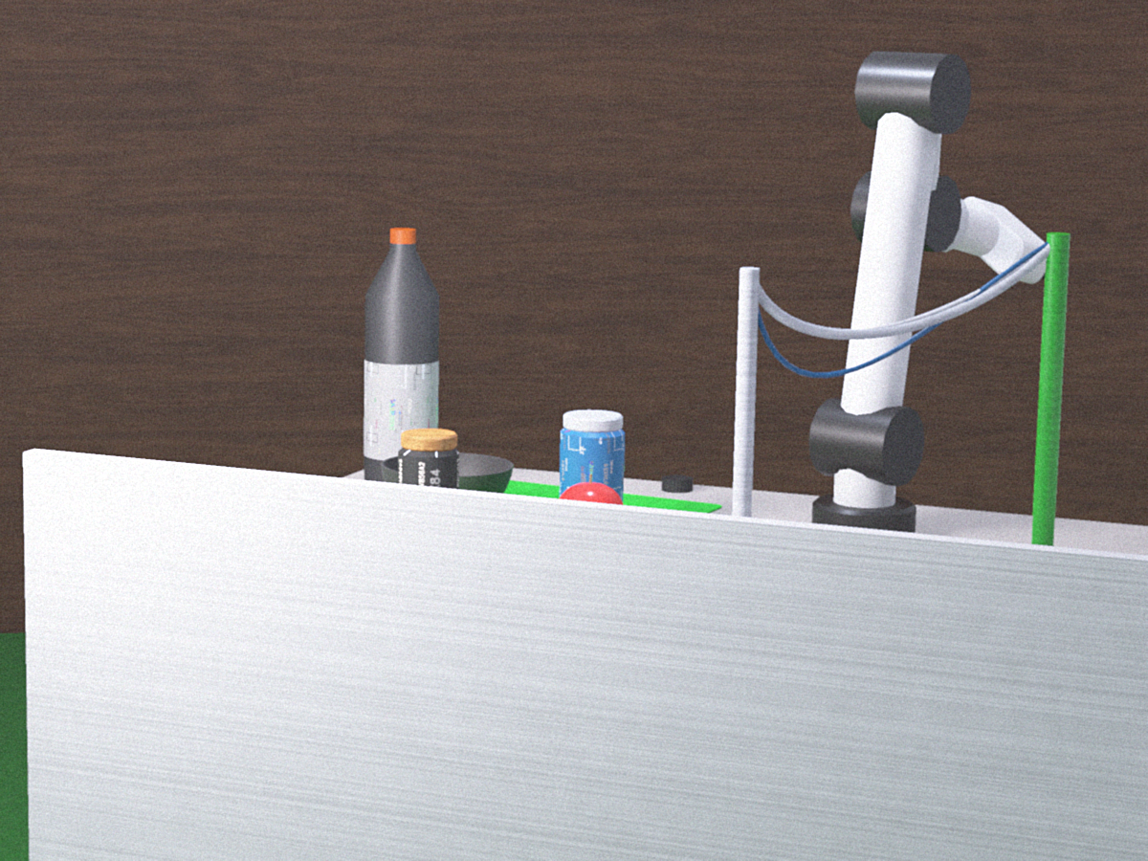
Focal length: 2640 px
Out of the cap at (x=676, y=484) and point (x=828, y=483), the one further from the camera is point (x=828, y=483).
Out of point (x=848, y=513) and point (x=984, y=617), the one further from the camera is point (x=848, y=513).
Out of point (x=113, y=543) and the bottle at (x=399, y=352), the one further from the camera is the bottle at (x=399, y=352).
The distance between the lens and point (x=893, y=480) is 9.6 feet.
The photo places point (x=889, y=443) at a depth of 9.5 feet.
Looking through the camera, point (x=1040, y=488) is about 8.7 feet away.
